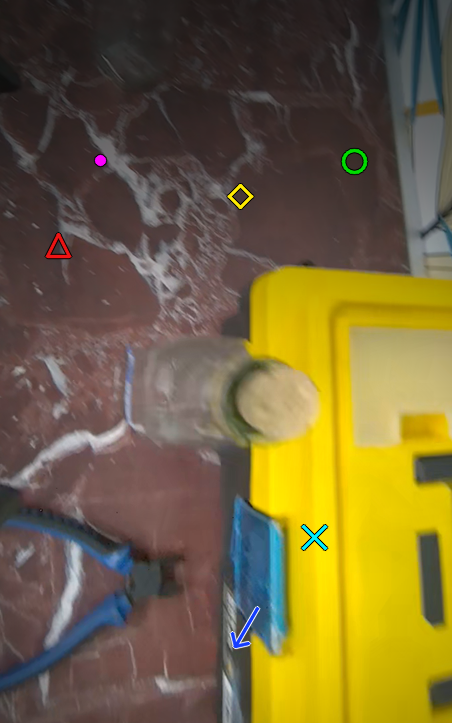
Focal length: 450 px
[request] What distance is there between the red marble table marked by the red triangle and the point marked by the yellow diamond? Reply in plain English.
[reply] The point marked by the yellow diamond lies at a distance from the red marble table marked by the red triangle of about 16.9 cm.
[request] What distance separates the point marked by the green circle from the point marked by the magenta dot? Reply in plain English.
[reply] The distance separating the point marked by the green circle and the point marked by the magenta dot is roughly 26.0 cm.
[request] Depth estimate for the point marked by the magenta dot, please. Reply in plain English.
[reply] The picture puts the point marked by the magenta dot at a depth of 39.6 cm.
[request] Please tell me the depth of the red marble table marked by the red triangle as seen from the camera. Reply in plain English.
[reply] The camera sees the red marble table marked by the red triangle at a depth of 38.7 cm.
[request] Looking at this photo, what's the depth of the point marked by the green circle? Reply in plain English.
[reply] The point marked by the green circle sits 47.4 cm from the camera.
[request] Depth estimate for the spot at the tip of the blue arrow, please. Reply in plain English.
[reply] The scene depth at the spot at the tip of the blue arrow is 36.2 cm.
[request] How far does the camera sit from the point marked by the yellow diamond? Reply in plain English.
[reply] Along the camera's viewing axis, the point marked by the yellow diamond is 43.4 cm out.
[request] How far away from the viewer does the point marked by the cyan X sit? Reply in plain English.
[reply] The camera sees the point marked by the cyan X at a depth of 25.4 cm.
